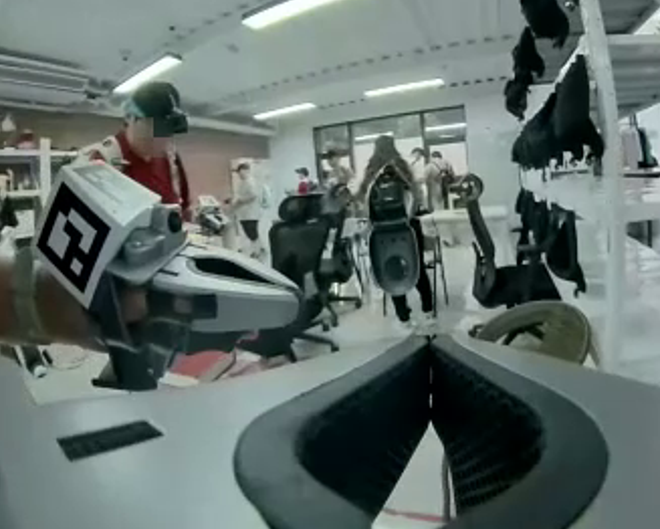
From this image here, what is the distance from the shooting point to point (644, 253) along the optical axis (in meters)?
1.014

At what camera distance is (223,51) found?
9.863ft

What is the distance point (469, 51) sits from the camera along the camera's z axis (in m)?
2.812

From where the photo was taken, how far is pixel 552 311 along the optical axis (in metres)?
0.884

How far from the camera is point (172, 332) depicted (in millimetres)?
233

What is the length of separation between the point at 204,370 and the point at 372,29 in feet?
10.643

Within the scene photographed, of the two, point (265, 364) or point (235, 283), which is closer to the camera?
point (235, 283)

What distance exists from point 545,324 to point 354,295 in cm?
218.3

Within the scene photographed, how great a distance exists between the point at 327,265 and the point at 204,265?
7.209ft

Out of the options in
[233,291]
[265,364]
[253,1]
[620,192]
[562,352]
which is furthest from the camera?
[253,1]

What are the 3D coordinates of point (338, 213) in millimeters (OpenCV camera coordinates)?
(52, -382, 2341)

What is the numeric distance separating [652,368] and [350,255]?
227.9cm

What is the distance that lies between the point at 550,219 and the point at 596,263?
464 millimetres

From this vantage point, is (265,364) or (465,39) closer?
(265,364)

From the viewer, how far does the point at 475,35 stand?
254.2 cm

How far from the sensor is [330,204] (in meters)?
2.141

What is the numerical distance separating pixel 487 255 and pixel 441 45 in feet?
9.533

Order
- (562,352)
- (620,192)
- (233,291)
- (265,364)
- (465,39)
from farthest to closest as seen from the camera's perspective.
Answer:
(465,39)
(265,364)
(562,352)
(620,192)
(233,291)

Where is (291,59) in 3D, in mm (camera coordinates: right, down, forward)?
(-619, -2410, 3320)

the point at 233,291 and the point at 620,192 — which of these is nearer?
the point at 233,291

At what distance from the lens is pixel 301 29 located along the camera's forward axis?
261.7 centimetres

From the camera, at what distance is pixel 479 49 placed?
274.8 cm

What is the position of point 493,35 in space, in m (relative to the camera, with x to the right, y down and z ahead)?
(1.732, -2.617, 2.503)
